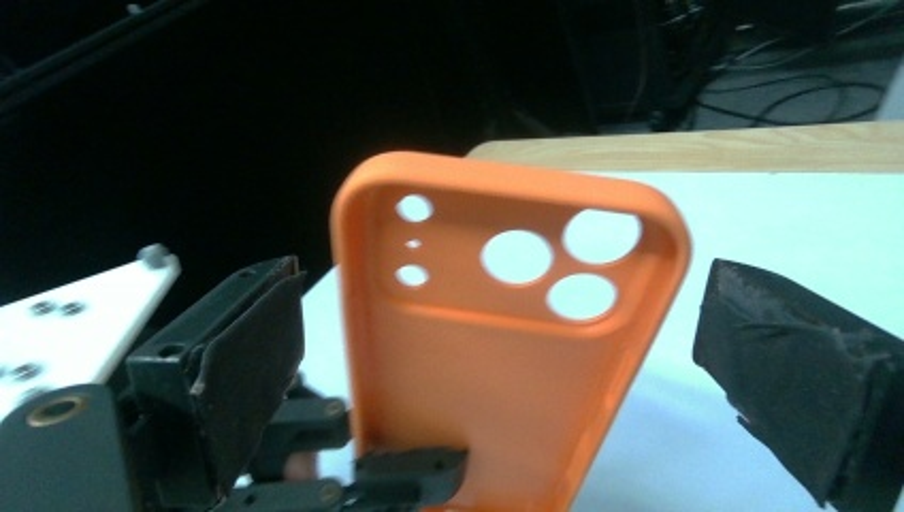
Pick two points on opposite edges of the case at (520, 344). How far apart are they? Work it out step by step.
True size ≈ 7.4 cm
Endpoints: (345, 322), (642, 360)
Size in the image = √((642 − 345)² + (360 − 322)²) = 299 px
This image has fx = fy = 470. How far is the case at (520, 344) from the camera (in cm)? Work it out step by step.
Distance = focal length × true size ÷ size in the image = 470 × 7.4 ÷ 299 = 11.6 cm
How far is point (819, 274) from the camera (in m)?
0.273
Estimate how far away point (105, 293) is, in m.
0.126
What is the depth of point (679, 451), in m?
0.236
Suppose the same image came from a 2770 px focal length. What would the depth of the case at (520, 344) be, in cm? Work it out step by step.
Distance = focal length × true size ÷ size in the image = 2770 × 7.4 ÷ 299 = 68.6 cm
